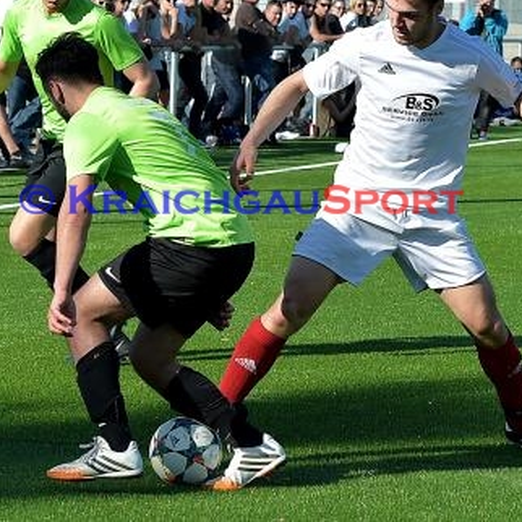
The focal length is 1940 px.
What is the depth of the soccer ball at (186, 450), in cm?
694.1
